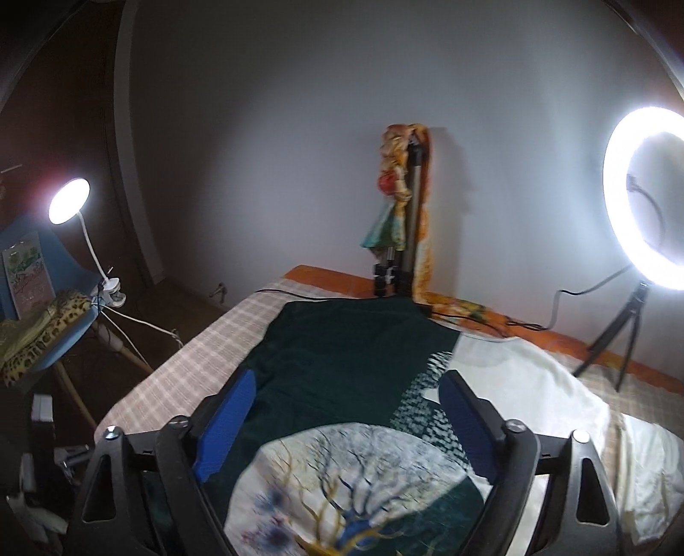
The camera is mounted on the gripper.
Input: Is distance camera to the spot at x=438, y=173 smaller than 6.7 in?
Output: no
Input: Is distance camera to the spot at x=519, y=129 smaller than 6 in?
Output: no
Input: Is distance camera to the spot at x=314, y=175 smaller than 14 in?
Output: no
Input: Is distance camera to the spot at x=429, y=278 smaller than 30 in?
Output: yes
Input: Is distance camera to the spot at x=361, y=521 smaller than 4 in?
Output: no
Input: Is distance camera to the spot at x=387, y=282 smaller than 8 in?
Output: no
